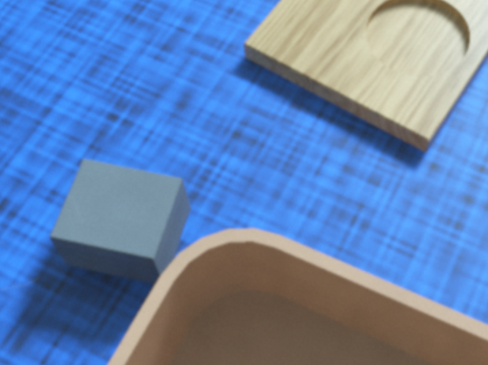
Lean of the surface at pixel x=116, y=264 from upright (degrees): 0°
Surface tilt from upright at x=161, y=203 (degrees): 90°
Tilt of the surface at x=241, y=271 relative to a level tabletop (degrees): 90°
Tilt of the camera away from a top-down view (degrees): 28°
